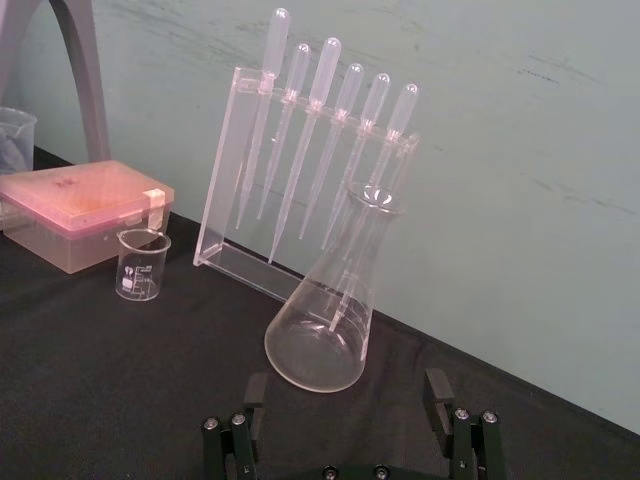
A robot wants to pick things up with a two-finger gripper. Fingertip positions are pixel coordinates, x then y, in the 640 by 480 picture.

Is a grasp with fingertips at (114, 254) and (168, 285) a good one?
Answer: Yes

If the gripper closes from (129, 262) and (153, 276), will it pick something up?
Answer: No

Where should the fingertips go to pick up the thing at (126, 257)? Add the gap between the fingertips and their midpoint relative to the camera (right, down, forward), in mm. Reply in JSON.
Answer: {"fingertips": [[99, 266], [178, 273]], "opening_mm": 60, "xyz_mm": [-153, 20, 327]}

